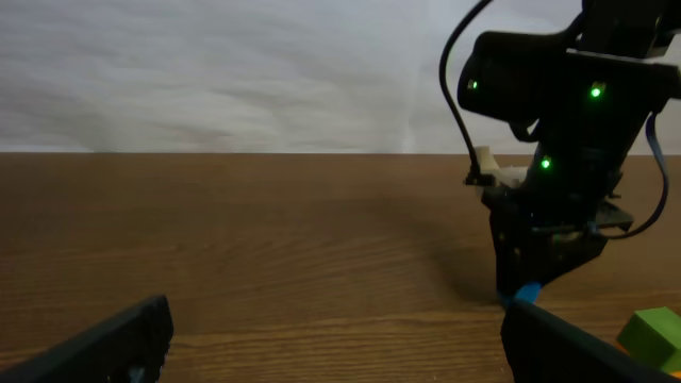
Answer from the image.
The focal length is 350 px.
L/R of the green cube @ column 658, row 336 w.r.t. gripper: right
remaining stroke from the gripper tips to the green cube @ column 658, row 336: 10 cm
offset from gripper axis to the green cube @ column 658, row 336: right 20 cm; down 10 cm
